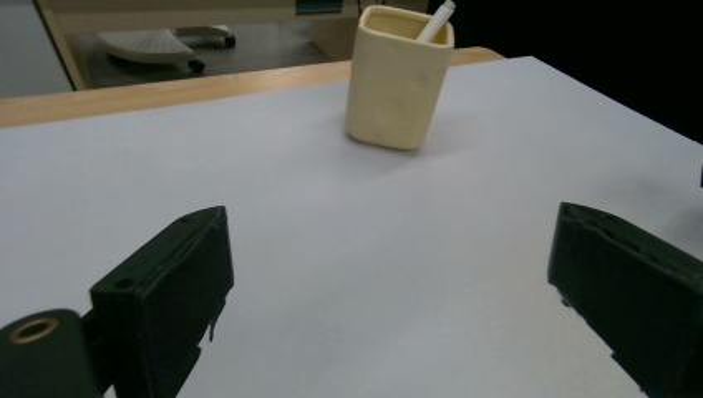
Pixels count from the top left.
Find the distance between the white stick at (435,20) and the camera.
33.0 centimeters
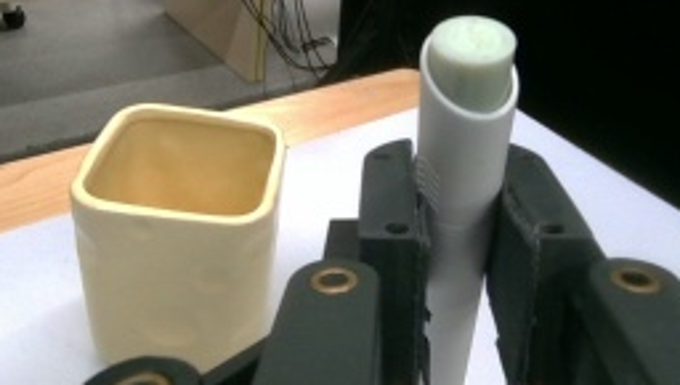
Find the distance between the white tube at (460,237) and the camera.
9.3 centimeters
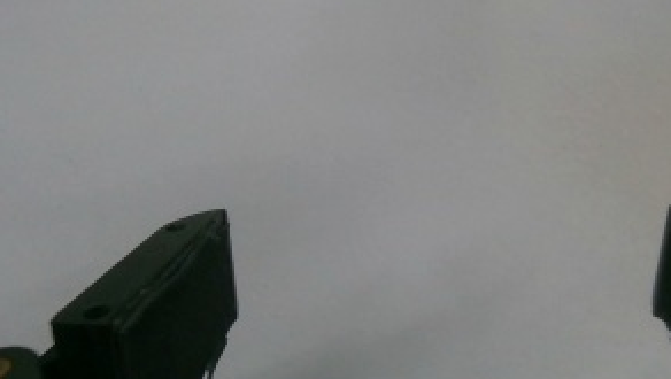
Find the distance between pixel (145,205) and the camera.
16.5 centimeters
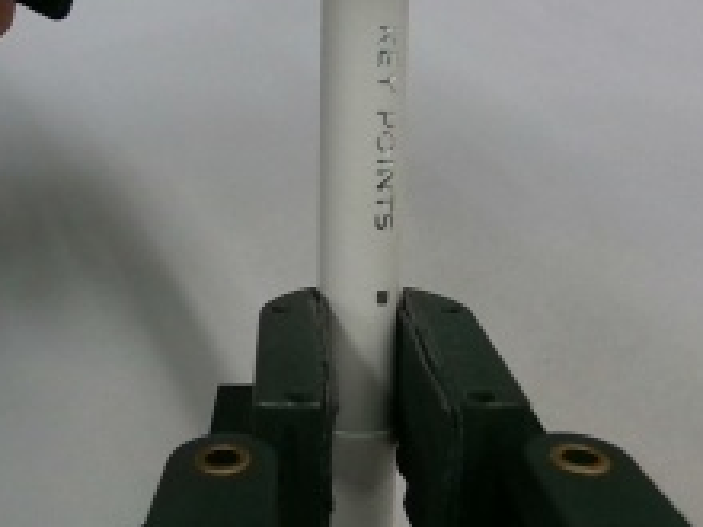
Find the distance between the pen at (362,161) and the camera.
8.6 centimeters
